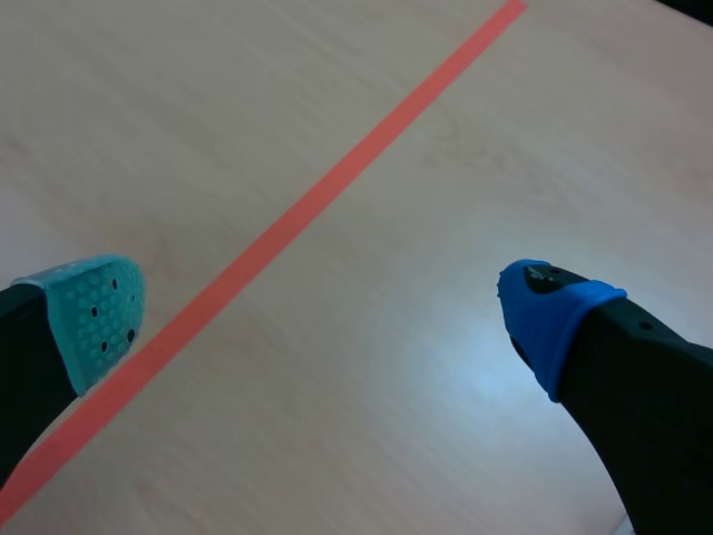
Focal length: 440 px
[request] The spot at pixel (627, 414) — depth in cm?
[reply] 7.5 centimetres.
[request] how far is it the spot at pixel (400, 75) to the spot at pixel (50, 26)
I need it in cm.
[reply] 33.2 centimetres.
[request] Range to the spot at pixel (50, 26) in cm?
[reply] 40.4 centimetres.
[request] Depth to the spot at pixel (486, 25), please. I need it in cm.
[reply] 42.7 centimetres.
